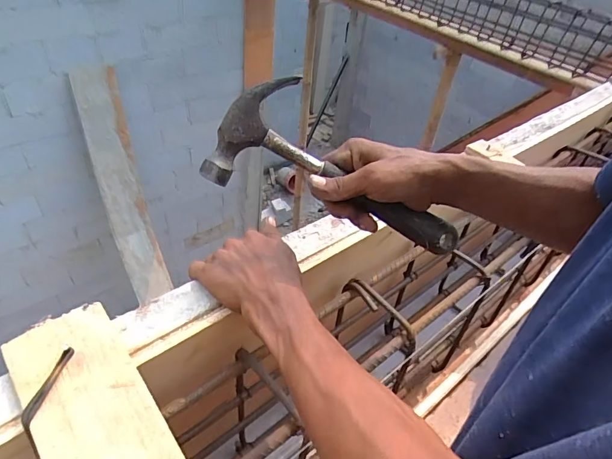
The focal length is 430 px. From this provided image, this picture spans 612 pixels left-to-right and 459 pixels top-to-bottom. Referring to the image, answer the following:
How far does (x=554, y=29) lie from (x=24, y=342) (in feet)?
6.836

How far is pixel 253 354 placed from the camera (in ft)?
1.442

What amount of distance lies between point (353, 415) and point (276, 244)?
206 millimetres

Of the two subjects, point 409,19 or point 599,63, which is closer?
point 599,63

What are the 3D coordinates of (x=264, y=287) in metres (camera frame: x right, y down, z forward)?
(-0.036, 0.050, 0.369)

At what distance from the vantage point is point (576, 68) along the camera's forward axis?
1.727 metres

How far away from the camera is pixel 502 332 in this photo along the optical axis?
17.03 inches

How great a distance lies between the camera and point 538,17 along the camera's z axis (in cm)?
174.9

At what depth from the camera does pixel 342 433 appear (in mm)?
247

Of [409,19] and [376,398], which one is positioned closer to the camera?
[376,398]

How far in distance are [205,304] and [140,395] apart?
100 mm

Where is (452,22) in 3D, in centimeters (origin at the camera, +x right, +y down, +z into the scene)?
(69.2, -97.8, 200.7)

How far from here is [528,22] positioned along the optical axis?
1781 mm

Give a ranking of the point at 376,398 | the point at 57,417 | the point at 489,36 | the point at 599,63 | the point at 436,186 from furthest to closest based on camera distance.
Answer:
the point at 489,36 → the point at 599,63 → the point at 436,186 → the point at 57,417 → the point at 376,398

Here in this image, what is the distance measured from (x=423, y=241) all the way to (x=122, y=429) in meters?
0.297

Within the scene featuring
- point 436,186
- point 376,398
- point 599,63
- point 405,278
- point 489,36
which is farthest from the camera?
point 489,36

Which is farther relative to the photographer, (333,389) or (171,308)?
(171,308)

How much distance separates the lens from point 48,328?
13.64 inches

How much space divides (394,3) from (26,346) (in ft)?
7.447

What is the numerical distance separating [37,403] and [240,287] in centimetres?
17.1

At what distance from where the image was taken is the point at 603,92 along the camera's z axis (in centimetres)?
91.3

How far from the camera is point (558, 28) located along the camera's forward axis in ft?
5.697

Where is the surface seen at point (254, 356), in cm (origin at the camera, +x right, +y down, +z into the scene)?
(-5.3, 13.0, 43.8)
